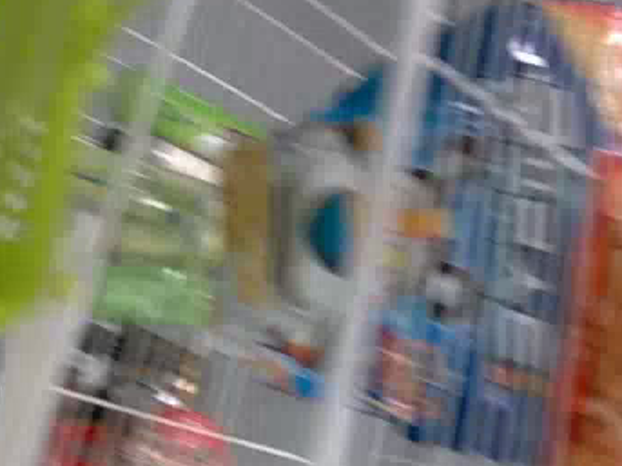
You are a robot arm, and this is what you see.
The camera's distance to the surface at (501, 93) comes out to 40.7 cm.
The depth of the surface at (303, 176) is 46.8 cm.
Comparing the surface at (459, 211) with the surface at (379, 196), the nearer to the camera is the surface at (379, 196).
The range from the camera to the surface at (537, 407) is 38.1 cm.
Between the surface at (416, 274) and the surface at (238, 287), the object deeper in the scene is the surface at (238, 287).
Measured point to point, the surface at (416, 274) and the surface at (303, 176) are 10.5 cm apart.
